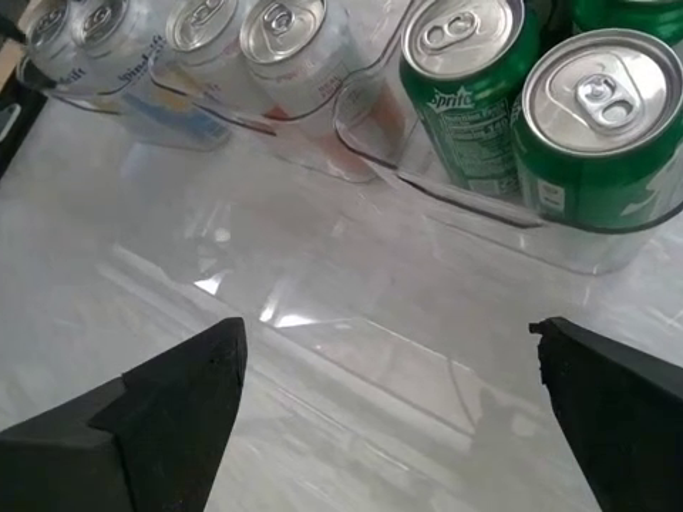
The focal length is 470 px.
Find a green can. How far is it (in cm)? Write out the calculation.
Location: (602, 123)
Edges: (592, 227), (609, 28)
Apparent span = sqrt((609 - 592)^2 + (227 - 28)^2) = 200 px
Actual span: about 7.9 cm
Distance = focal length * actual span / apparent span = 470 * 7.9 / 200 = 18.6 cm
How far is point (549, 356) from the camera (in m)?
0.103
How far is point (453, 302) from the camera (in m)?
0.304
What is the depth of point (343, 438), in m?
0.306
